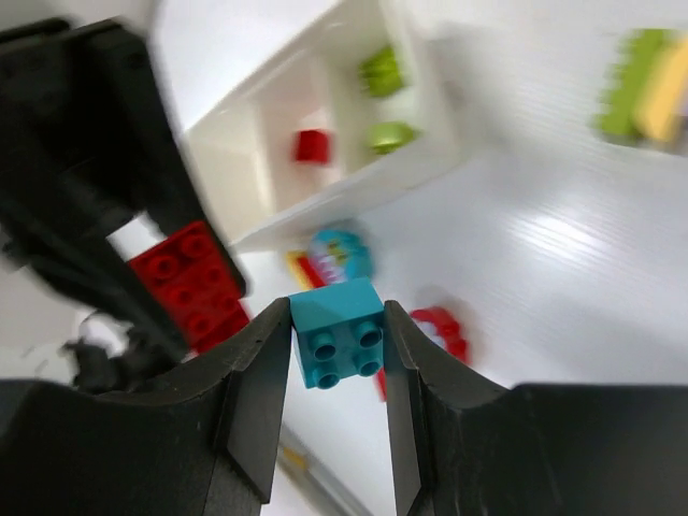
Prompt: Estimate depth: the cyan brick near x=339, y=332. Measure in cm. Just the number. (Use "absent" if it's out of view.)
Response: 14.2

